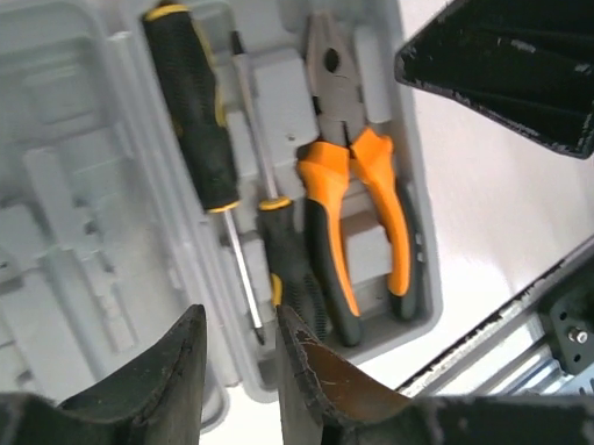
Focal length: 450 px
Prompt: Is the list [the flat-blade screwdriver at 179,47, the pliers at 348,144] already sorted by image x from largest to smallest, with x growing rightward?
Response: No.

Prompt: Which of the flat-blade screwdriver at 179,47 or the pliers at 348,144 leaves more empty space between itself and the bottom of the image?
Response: The flat-blade screwdriver.

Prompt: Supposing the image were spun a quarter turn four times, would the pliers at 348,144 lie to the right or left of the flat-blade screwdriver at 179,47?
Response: Right.

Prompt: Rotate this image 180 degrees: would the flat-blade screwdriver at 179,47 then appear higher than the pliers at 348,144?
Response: No.

